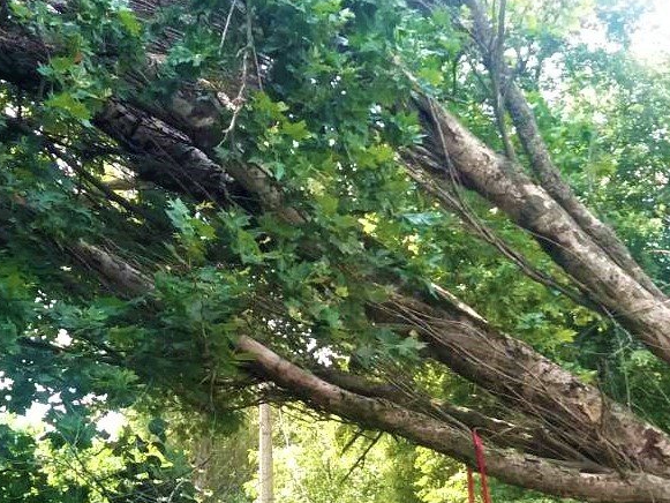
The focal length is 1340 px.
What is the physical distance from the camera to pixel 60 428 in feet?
23.8

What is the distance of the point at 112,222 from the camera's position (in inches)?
347

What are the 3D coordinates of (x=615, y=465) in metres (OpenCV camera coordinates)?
(1.85, 1.41, 8.89)

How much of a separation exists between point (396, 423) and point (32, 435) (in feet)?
8.12

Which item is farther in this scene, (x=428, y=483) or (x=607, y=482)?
(x=428, y=483)

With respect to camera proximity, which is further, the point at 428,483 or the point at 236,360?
the point at 428,483

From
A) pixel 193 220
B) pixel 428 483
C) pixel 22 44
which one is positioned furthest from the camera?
pixel 428 483

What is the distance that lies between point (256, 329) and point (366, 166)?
49.8 inches

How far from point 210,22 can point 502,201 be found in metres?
2.50

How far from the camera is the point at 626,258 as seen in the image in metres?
9.70

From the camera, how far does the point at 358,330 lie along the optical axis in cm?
828

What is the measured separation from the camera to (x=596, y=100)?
18058 millimetres

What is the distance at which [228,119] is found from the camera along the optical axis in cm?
834

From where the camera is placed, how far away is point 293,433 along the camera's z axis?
93.0 feet

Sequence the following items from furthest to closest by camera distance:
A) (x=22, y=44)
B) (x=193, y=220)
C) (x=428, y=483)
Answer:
(x=428, y=483)
(x=22, y=44)
(x=193, y=220)

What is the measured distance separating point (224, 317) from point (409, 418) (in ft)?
5.59

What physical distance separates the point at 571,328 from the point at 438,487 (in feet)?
52.9

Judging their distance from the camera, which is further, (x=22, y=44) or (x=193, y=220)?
(x=22, y=44)

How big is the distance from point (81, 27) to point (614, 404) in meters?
4.28

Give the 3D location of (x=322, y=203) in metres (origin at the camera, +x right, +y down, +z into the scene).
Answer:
(-0.08, -0.28, 8.04)

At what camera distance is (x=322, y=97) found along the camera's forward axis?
831cm

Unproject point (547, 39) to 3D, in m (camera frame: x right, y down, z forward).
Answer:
(2.15, -2.15, 13.92)

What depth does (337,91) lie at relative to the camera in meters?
8.38
